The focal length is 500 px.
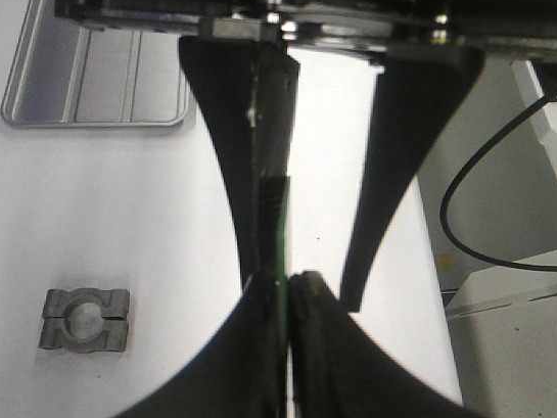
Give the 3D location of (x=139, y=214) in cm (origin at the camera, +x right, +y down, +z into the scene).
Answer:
(-10.1, 0.4, 36.8)

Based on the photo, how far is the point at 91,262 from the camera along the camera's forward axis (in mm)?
351

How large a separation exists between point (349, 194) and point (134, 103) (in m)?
0.187

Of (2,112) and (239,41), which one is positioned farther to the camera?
(2,112)

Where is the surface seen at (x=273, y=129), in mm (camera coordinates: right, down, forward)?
(-1, -20, 127)

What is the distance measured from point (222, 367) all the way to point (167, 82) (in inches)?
14.76

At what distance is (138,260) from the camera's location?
0.353 meters

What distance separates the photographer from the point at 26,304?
338 millimetres

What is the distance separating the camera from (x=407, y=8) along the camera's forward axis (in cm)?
12.1

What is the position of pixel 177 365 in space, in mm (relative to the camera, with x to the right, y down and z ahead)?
(-64, 99, 325)

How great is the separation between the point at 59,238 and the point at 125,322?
8.3cm

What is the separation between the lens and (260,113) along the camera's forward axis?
122mm

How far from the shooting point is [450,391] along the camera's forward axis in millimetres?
324

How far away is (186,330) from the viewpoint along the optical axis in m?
0.334

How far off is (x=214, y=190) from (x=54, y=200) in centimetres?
11.5

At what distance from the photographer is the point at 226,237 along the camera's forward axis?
1.191 feet

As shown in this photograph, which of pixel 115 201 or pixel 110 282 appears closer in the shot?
pixel 110 282

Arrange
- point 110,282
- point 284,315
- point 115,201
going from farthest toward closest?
point 115,201
point 110,282
point 284,315

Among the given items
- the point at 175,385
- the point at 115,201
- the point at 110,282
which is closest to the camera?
the point at 175,385

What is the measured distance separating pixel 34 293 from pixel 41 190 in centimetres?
7.8

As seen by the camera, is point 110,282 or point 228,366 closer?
point 228,366

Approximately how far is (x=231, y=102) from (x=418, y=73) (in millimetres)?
44

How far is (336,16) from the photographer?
4.83 inches
